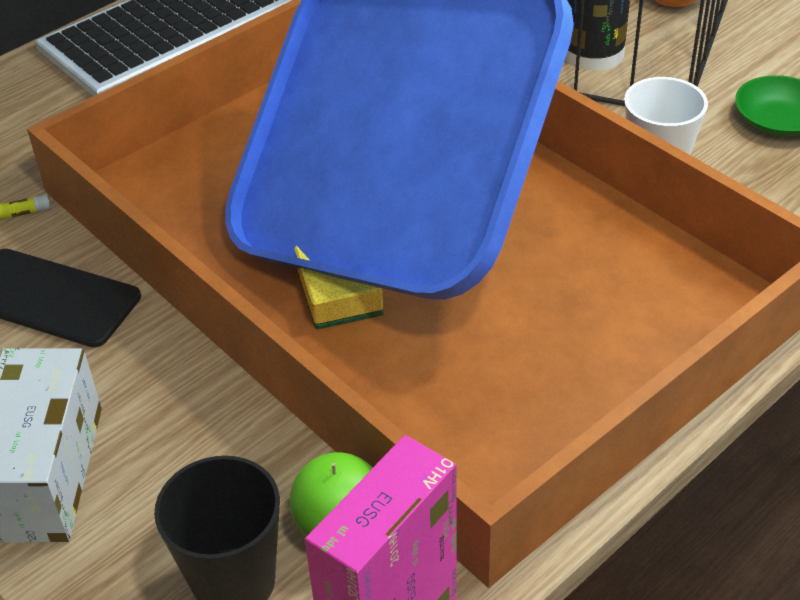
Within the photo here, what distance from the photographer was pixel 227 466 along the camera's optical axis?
2.841 ft

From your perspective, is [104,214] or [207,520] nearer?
[207,520]

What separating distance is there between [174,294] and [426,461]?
41.2 cm

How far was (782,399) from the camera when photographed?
6.626 feet

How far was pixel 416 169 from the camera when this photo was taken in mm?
1046

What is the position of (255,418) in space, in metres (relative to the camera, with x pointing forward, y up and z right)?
(1.006, -0.094, -0.114)

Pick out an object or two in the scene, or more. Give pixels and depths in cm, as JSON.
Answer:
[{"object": "bowl", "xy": [771, 104], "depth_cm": 127.0}, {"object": "box", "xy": [44, 441], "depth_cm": 90.2}]

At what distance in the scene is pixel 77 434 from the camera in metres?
0.949

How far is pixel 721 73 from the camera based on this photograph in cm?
131.7

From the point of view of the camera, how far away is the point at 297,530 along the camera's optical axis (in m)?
0.929

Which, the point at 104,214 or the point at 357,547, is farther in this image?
the point at 104,214

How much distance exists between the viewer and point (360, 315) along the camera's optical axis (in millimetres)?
1071

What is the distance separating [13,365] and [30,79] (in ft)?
1.626

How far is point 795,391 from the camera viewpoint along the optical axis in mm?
2031

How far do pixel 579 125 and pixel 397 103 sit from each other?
7.74 inches

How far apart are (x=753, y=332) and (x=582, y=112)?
29.0 cm

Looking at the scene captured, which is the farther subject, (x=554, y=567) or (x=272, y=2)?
(x=272, y=2)

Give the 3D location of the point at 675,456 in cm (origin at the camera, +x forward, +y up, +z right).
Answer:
(96.6, -11.9, 20.9)
